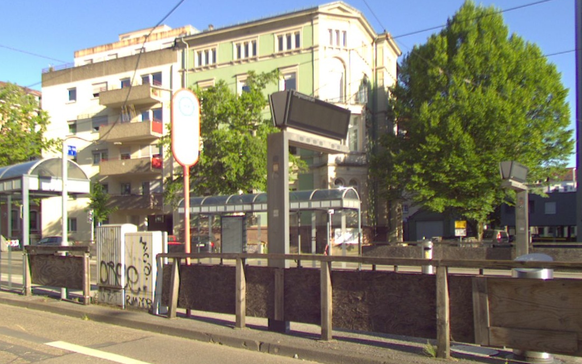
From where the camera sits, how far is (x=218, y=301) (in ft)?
24.8

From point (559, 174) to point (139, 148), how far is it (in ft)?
97.2

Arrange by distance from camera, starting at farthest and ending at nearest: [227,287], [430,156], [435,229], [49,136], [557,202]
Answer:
[557,202], [435,229], [49,136], [430,156], [227,287]

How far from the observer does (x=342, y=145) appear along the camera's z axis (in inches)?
329

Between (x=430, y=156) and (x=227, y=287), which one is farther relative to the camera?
(x=430, y=156)

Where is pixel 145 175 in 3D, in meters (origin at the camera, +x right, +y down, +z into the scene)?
(-11.37, -0.54, 40.74)

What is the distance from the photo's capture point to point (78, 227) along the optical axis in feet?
144

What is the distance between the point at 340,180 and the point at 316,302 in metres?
28.9

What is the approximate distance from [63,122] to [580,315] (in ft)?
153

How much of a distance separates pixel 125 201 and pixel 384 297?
36.9 metres

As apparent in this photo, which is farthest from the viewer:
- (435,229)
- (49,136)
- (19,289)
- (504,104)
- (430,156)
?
(435,229)

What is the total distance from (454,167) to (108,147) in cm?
2748

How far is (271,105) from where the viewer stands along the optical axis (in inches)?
290

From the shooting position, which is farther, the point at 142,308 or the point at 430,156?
the point at 430,156

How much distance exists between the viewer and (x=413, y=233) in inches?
2042

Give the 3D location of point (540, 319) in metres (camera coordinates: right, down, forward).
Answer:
(2.33, 1.26, 5.14)

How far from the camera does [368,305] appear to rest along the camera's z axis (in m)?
6.15

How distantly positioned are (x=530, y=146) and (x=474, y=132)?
3.22m

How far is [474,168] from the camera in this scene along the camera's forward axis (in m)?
30.4

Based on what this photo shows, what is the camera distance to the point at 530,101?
3013 cm

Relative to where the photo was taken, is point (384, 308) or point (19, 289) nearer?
point (384, 308)

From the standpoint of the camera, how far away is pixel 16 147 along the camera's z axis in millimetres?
46361

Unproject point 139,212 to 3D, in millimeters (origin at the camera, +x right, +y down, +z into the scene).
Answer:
(-12141, 2311, 41366)
